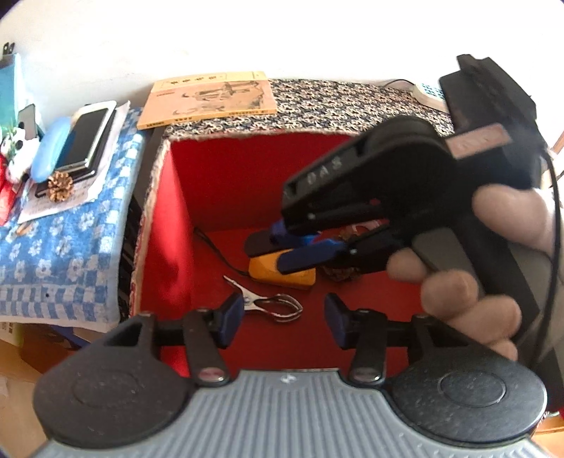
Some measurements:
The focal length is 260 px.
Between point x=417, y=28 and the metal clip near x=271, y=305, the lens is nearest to the metal clip near x=271, y=305.
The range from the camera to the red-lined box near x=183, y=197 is 22.6 centimeters.
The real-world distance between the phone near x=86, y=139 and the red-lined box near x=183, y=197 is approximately 32.1 centimeters.
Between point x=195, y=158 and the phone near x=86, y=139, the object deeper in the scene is the phone near x=86, y=139.
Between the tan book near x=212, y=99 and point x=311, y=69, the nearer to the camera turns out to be the tan book near x=212, y=99.
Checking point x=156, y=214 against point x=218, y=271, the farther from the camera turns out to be point x=218, y=271.
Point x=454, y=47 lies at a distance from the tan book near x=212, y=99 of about 64.5 centimeters.
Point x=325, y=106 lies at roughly 46.6 centimeters from the camera.
